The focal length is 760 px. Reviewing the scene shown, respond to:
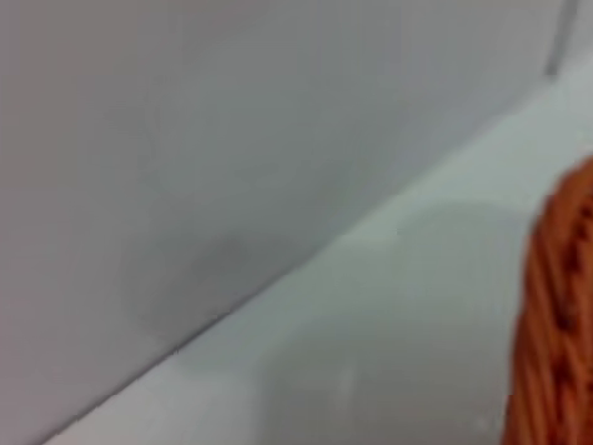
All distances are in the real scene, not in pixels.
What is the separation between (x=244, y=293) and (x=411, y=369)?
75 mm

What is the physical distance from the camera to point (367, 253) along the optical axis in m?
0.320

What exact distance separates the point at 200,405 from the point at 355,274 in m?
0.082

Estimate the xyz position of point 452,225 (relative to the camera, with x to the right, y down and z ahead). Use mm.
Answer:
(66, 1, 321)

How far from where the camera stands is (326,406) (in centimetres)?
29.6

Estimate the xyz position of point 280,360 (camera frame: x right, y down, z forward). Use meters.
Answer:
(-0.007, 0.056, 0.306)

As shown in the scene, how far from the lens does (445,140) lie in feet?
1.117

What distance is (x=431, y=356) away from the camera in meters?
0.300

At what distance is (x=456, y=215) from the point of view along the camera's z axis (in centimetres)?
32.2

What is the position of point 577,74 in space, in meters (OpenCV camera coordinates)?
(0.126, -0.066, 0.344)

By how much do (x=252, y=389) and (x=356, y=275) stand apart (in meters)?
0.063

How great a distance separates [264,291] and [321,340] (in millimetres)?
32

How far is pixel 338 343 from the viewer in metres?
0.306

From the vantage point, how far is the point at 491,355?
0.981ft

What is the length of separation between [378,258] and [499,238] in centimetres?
5.1

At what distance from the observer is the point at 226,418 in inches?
11.72

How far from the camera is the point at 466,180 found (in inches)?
12.91

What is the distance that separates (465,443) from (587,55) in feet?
0.602
